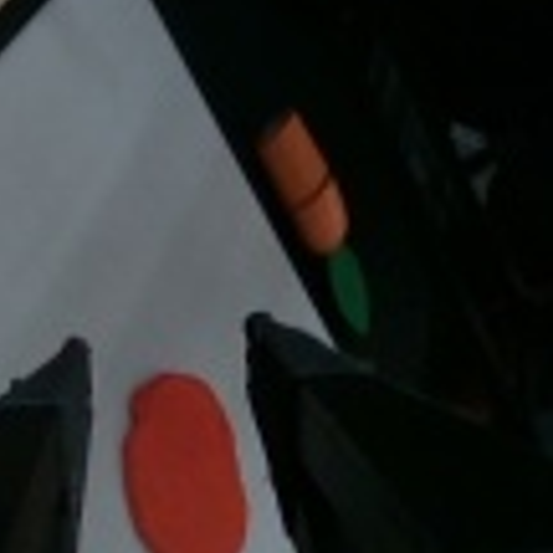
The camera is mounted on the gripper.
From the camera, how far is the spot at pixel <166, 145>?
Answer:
Looks like 18.1 inches.
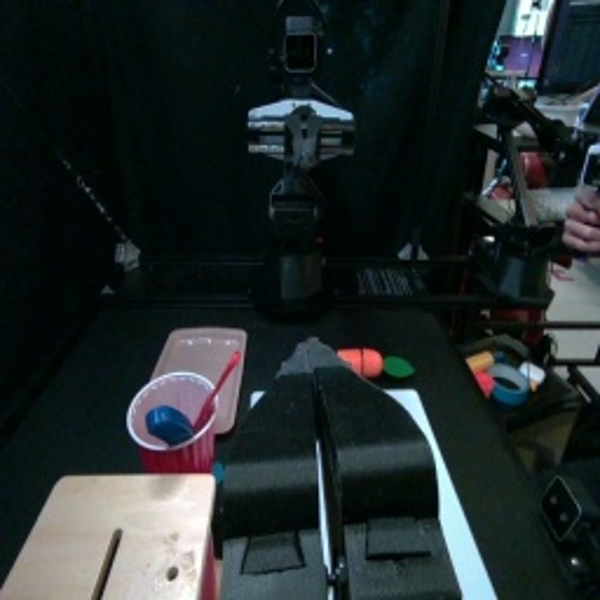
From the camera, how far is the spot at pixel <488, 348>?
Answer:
Looks like 42.0 inches.
